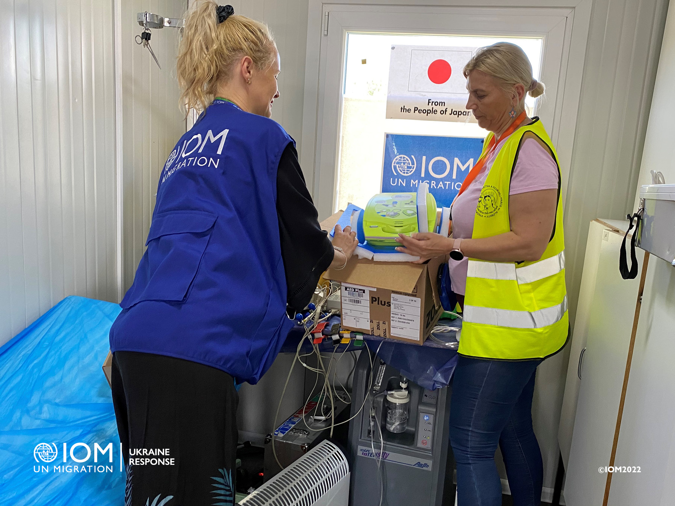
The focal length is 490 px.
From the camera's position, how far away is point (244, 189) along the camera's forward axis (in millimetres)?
1014

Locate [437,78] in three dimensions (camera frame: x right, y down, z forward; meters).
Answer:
(0.44, -0.77, 2.19)

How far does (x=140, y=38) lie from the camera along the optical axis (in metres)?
2.14

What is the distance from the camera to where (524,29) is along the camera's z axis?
2.07 meters

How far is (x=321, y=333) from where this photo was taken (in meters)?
1.68

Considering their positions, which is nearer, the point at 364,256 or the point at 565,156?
the point at 364,256

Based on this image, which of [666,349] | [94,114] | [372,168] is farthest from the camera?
[372,168]

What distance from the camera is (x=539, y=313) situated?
1373 millimetres

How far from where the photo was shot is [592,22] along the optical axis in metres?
2.00

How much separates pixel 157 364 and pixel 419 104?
67.2 inches

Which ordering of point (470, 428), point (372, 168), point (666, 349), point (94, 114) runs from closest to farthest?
point (666, 349) < point (470, 428) < point (94, 114) < point (372, 168)

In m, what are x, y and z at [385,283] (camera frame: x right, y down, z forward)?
(0.15, 0.09, 1.52)

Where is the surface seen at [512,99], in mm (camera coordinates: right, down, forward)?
(522, -458, 1470)

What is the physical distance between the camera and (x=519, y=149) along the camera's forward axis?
4.32ft

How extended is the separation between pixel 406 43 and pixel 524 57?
87cm

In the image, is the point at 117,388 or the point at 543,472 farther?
the point at 543,472

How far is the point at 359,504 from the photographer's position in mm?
1825

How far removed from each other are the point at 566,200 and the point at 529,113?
0.41m

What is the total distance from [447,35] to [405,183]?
0.66m

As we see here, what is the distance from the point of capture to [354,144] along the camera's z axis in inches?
91.0

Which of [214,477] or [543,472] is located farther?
[543,472]

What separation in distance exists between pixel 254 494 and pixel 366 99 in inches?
66.2

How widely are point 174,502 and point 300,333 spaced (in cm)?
83
